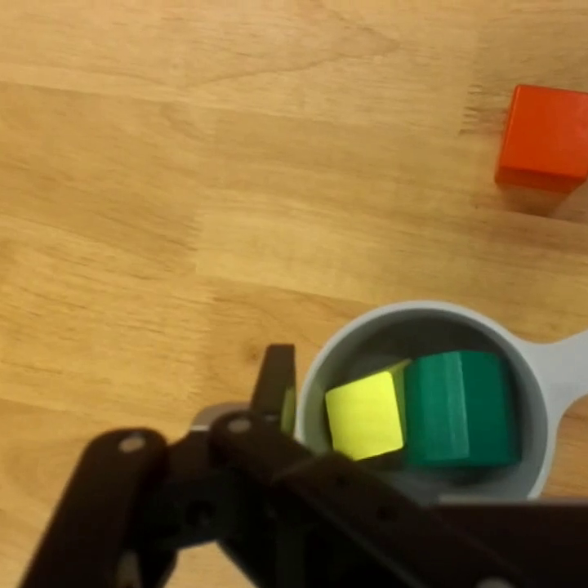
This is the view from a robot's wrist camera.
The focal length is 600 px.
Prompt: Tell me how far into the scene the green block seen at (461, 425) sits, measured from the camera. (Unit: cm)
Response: Roughly 20.6 cm from the viewpoint.

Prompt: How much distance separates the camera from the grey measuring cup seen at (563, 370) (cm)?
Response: About 19.3 cm.

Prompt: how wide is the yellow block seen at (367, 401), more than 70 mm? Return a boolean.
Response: False

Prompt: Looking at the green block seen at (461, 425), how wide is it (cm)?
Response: It measures about 3.8 cm.

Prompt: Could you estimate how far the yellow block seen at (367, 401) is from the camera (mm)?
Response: Roughly 225 mm.

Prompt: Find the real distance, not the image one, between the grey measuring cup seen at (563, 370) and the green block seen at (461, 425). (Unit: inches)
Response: Estimated: 1.5 in.

